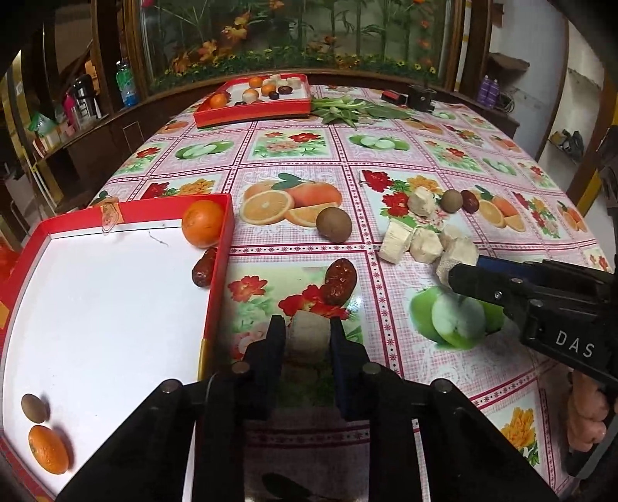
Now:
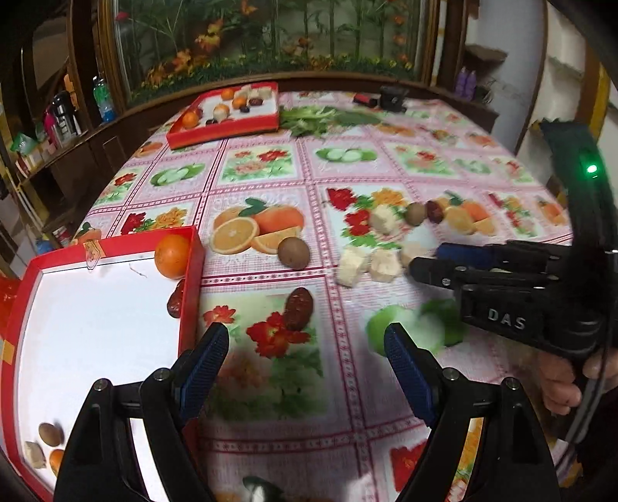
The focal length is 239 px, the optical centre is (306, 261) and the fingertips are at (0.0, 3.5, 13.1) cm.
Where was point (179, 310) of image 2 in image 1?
[208, 278]
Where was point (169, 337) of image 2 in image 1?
[192, 306]
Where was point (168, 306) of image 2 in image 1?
[194, 273]
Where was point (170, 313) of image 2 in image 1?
[195, 281]
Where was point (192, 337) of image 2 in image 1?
[218, 307]
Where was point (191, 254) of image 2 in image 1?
[225, 220]
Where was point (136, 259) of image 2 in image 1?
[157, 227]
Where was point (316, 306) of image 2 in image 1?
[358, 280]
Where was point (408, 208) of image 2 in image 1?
[443, 196]
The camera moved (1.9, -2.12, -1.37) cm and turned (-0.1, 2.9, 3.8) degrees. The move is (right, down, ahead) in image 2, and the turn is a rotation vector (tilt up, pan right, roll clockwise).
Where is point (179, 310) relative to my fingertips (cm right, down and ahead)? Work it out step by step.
Match in image 1: (208, 278)
Lens distortion: too large to triangulate
Depth by eye ≈ 14.2 cm
Right of the camera ≈ -8.5 cm
Down from the camera ≈ 3.3 cm
Offset = (right, down, depth) - fingertips = (-8.5, 3.3, 14.2) - (0.0, 3.5, 13.1) = (-8.5, -0.2, 1.1) cm
Between the fingers? no
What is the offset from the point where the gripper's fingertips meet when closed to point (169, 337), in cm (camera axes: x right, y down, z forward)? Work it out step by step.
Match in image 1: (192, 306)
Lens distortion: too large to triangulate
Depth by eye ≈ 14.1 cm
Right of the camera ≈ -9.6 cm
Down from the camera ≈ 5.3 cm
Offset = (right, down, depth) - fingertips = (-9.6, 5.3, 14.1) - (0.0, 3.5, 13.1) = (-9.6, 1.8, 1.0) cm
Between the fingers? no
